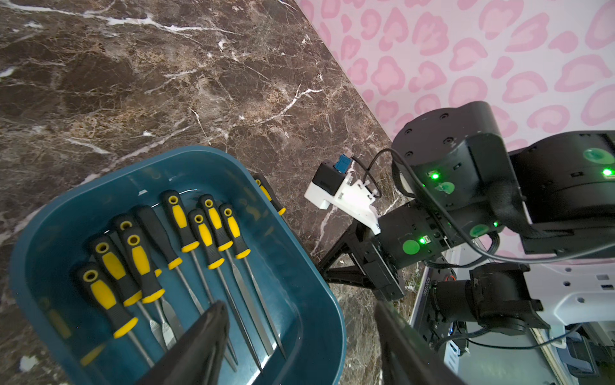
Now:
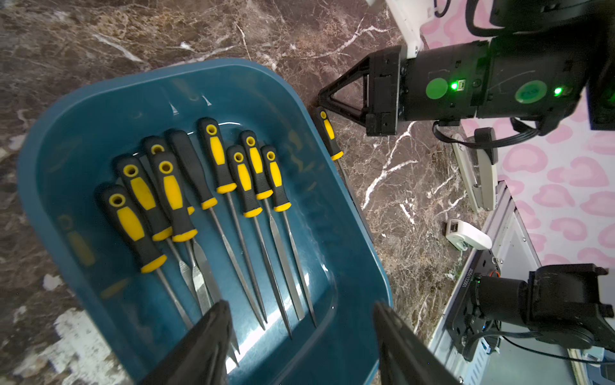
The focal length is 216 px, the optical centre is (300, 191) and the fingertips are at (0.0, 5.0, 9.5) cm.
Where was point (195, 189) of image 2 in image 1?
[161, 253]
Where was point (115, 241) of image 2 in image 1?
[88, 312]
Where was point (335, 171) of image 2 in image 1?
[280, 218]
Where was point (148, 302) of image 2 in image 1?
[121, 365]
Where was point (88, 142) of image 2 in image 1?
[65, 232]
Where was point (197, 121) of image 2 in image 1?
[160, 194]
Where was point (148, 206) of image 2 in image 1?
[119, 276]
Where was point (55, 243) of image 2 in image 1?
[40, 321]
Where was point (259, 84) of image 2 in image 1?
[213, 161]
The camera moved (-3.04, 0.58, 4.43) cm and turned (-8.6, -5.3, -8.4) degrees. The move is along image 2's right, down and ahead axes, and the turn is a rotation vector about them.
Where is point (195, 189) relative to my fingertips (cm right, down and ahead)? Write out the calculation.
In image 1: (161, 253)
Lens distortion: small, but non-square pixels can throw off triangulation
Depth by eye ≈ 17.5 cm
Right of the camera = (x - centre x) * depth / focal length = (195 - 300) * 17.5 / 216 = -8.5 cm
Down from the camera = (y - centre y) * depth / focal length = (189 - 191) * 17.5 / 216 = -0.2 cm
From the fingertips = (right, down, depth) - fingertips = (-8.5, -0.2, 17.5) - (0.0, 5.0, 9.5) = (-8.5, -5.2, 8.0) cm
Between the fingers? no
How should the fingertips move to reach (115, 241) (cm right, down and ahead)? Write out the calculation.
In image 1: (88, 312)
Lens distortion: small
With the camera's turn undone = (88, 312) rotated by (8.6, 5.3, 8.4) degrees = (123, 239)
Disparity in x = 123 - 115 = 8 px, too small to triangulate
Depth by eye ≈ 14.5 cm
Right of the camera ≈ -12.5 cm
Down from the camera ≈ 3.1 cm
From the fingertips = (right, down, depth) - fingertips = (-12.5, 3.1, 14.5) - (0.0, 5.0, 9.5) = (-12.5, -1.9, 5.0) cm
Between the fingers? no
